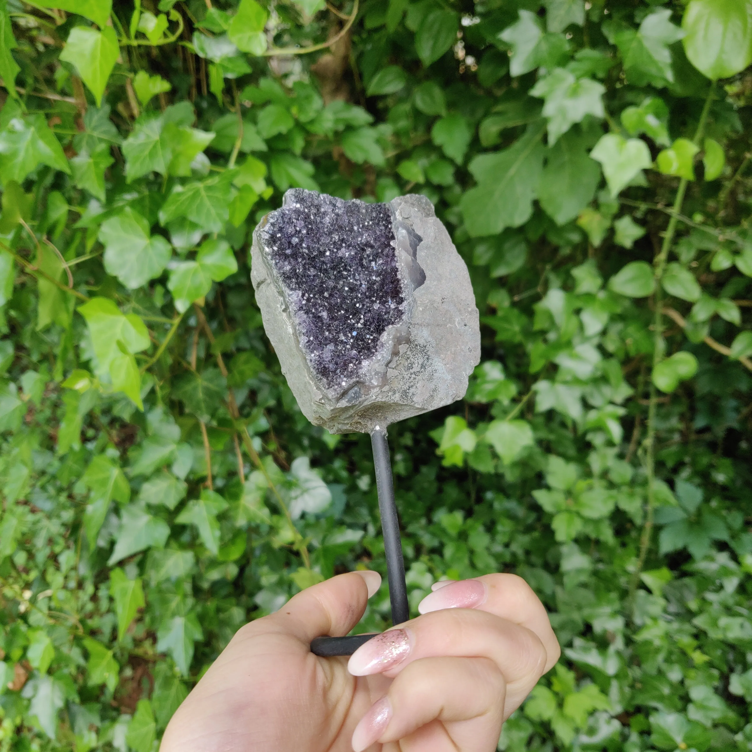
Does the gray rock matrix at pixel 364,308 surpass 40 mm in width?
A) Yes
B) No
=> A
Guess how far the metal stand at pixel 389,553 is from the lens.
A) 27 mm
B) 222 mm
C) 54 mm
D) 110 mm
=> B
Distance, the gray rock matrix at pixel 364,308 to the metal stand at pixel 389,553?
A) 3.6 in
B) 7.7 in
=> A
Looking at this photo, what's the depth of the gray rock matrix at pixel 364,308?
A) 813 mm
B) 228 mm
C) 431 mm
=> B
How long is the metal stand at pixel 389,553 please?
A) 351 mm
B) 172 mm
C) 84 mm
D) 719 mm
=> C
